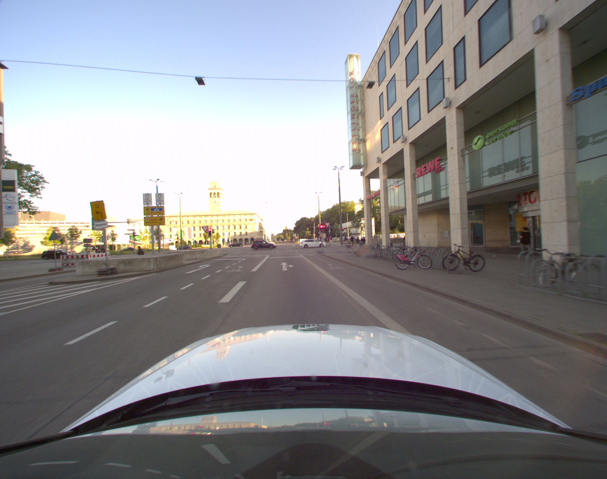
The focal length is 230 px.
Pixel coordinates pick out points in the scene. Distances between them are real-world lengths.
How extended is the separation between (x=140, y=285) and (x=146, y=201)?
38.0 ft

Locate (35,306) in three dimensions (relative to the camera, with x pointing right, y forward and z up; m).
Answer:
(-6.89, 5.74, -1.72)

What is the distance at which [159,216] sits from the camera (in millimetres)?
17286

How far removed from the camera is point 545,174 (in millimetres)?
9273

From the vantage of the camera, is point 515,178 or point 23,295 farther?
point 515,178

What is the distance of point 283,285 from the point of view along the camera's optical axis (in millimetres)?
7746

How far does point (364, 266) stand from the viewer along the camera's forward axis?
11.6 m

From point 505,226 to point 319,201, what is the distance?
4808 cm

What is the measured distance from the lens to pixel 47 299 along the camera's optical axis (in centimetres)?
651

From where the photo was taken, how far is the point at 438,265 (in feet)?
34.0

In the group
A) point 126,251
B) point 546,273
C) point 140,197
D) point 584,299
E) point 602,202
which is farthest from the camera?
point 126,251

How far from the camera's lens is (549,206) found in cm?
920

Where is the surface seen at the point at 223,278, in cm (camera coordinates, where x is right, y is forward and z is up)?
(-354, 950, -167)

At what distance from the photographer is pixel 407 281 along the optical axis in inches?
297

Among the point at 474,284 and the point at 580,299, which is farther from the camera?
the point at 474,284

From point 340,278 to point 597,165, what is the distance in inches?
496

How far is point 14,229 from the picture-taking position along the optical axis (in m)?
23.3

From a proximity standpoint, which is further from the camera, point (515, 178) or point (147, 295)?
point (515, 178)

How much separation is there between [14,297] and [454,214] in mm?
20201

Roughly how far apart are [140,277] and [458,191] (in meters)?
17.8

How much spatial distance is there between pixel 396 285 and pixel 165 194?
58.1 feet

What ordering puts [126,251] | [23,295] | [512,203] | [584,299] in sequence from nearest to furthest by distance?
[584,299] < [23,295] < [512,203] < [126,251]

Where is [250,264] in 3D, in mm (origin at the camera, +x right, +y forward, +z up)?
(-3862, 15288, -1762)
